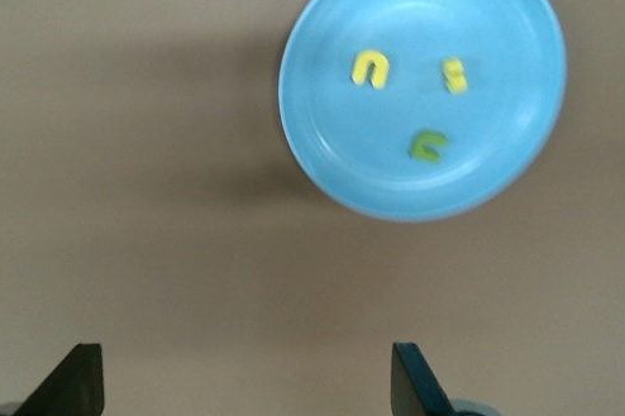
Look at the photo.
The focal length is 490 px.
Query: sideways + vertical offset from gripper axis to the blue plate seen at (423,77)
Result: Move 11.3cm to the right and 11.1cm up.
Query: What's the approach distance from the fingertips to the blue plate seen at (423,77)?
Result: I'd say 20.0cm.
